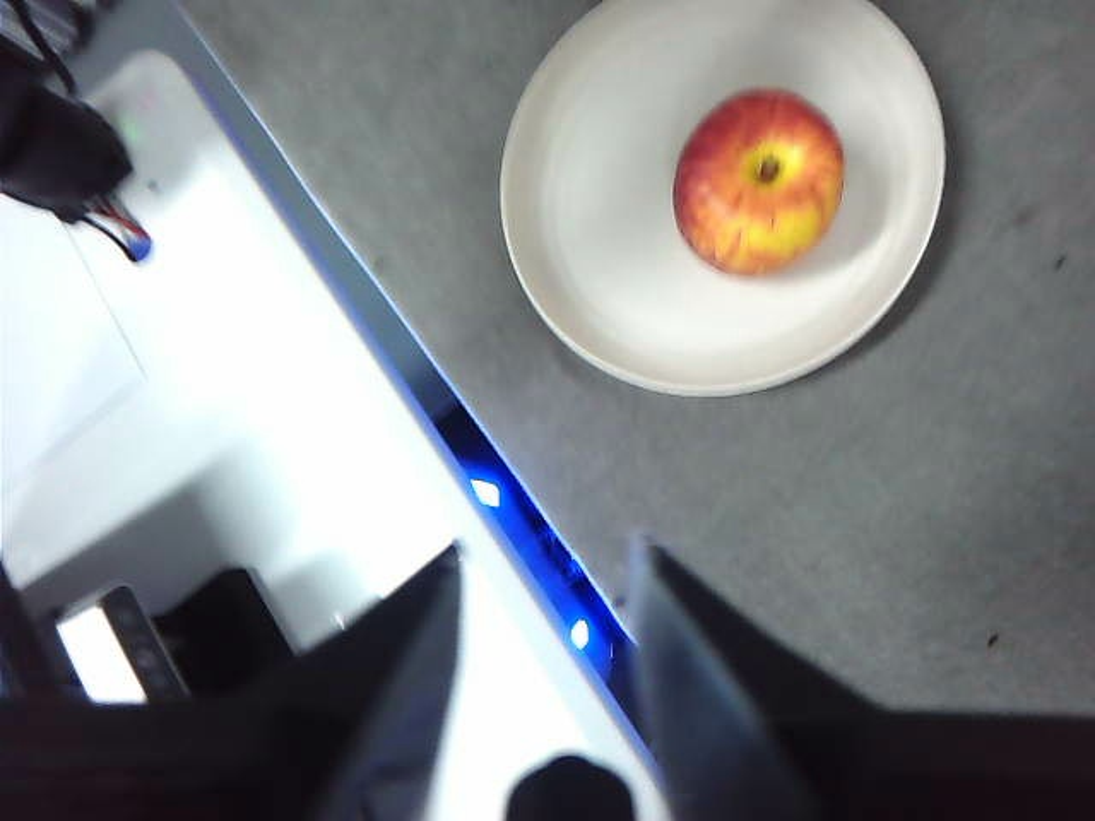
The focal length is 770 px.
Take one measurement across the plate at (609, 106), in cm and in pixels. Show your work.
Real size ≈ 20.1 cm
Edge pixels: (500, 197), (940, 197)
Size in pixels = 940 − 500 = 440 px
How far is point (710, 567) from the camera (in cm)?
36.5
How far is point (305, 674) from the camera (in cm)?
8.3
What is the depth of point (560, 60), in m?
0.384
